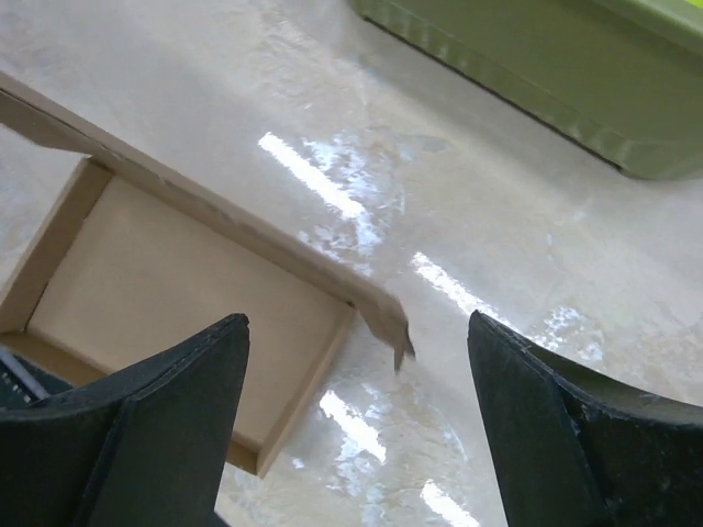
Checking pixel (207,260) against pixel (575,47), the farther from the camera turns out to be pixel (207,260).
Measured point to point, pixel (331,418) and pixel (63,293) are 24.0 cm apart.
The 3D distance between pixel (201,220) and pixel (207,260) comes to 3.2 cm.
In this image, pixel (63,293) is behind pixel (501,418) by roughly 23.5 cm.
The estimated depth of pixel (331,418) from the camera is 32.7 cm.
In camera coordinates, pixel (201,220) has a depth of 33.5 cm.
